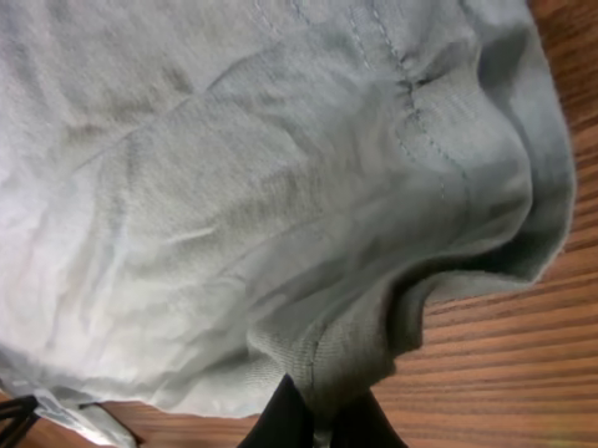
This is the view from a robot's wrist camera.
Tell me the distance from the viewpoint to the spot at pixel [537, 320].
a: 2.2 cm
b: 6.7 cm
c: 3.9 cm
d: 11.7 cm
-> d
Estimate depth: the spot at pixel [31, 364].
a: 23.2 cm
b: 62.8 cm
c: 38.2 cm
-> c
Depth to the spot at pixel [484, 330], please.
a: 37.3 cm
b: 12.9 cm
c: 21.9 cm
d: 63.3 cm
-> b
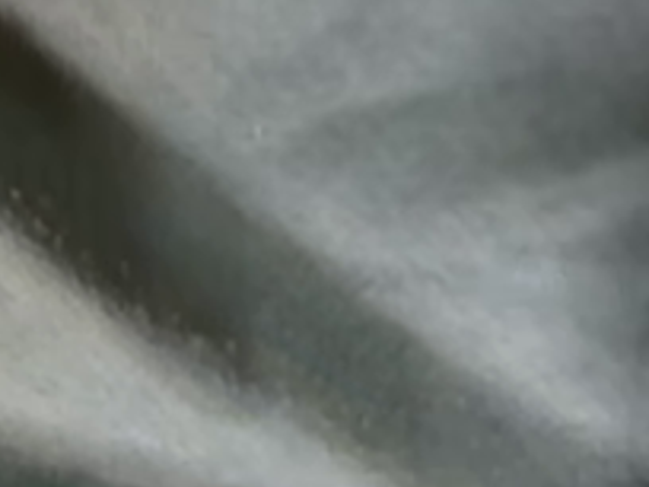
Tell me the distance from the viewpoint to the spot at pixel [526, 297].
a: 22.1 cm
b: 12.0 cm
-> b
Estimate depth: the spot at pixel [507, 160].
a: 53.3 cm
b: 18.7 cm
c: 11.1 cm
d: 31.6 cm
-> c
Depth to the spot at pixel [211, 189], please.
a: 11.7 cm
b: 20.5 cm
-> a
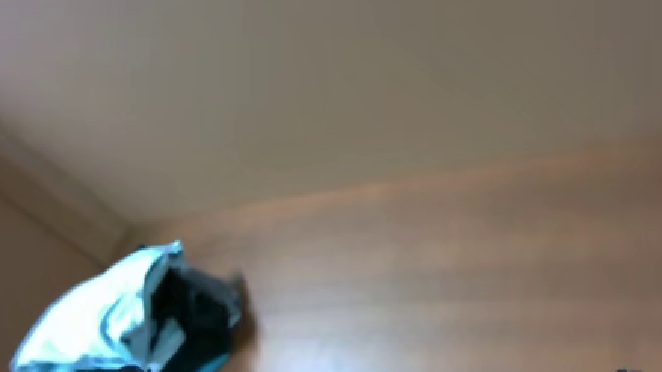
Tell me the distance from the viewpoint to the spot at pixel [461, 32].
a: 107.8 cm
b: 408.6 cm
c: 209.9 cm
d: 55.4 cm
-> d
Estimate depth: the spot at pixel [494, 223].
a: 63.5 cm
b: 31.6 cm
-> a
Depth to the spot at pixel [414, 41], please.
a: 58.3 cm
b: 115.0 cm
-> a
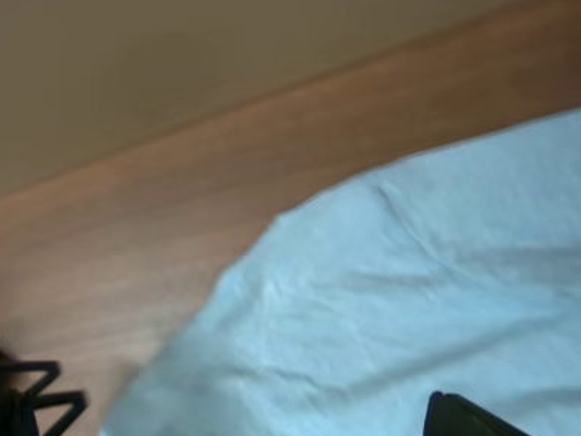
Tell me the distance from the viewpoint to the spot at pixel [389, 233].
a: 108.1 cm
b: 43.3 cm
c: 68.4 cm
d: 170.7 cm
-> b
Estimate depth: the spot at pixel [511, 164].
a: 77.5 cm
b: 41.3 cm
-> b
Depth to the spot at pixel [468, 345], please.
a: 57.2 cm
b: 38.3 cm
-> b
